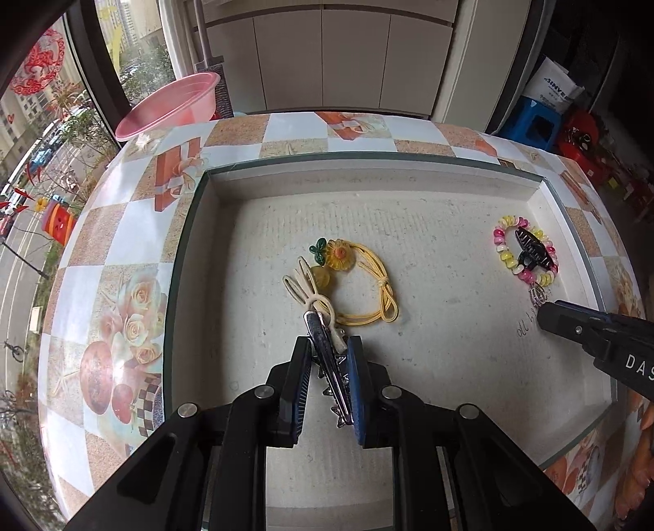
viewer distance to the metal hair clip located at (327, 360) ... 4.8 inches
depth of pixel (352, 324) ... 5.3 inches
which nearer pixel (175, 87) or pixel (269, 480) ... Pixel (269, 480)
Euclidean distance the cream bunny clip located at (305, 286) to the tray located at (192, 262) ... 2.7 inches
